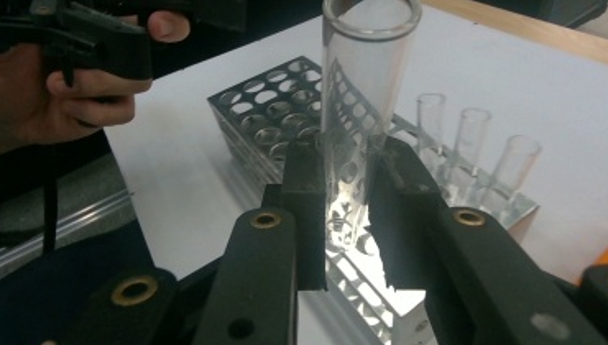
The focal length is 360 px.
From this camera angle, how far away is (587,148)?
0.301 metres

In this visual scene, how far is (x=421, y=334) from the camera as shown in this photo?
196 millimetres

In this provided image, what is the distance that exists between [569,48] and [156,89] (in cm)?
54.6

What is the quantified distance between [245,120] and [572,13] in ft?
6.049

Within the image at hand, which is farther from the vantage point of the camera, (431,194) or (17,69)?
(17,69)

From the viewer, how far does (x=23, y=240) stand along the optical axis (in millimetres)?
1215

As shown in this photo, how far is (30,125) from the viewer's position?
0.257 metres

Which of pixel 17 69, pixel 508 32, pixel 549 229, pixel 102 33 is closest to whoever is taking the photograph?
pixel 102 33

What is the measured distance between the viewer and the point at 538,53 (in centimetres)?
41.7

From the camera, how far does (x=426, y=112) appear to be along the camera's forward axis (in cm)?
19.9

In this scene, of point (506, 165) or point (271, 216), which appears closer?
point (271, 216)

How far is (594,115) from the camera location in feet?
1.075

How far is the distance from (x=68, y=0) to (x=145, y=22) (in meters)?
0.053

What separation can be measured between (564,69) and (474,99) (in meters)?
0.118

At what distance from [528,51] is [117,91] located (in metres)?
0.448

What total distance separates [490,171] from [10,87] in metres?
0.354

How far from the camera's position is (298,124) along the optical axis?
10.54 inches

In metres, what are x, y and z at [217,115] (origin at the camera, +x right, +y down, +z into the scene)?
(-0.074, -0.049, 0.312)

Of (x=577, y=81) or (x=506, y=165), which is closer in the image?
(x=506, y=165)

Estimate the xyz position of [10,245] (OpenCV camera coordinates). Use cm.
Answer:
(-95.8, 23.9, 120.8)

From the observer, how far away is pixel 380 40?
0.200 ft

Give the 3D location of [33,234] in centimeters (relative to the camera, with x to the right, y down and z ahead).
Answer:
(-90.0, 20.5, 122.7)

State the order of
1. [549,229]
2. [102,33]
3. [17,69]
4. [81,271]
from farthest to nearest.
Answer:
[81,271] > [549,229] > [17,69] > [102,33]
